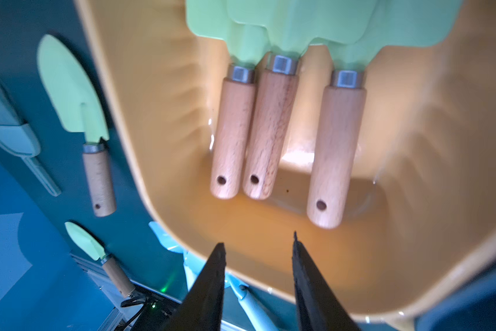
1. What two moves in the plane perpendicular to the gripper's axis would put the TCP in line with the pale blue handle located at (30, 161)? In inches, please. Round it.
Left by 14 in, then down by 3 in.
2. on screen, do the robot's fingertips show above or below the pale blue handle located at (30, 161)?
Below.
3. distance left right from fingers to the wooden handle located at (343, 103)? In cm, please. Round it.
Right by 4 cm.
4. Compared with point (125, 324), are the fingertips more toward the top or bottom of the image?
Top.
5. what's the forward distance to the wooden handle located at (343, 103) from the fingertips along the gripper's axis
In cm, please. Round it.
About 3 cm.
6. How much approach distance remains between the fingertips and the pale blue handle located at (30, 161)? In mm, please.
About 200 mm.
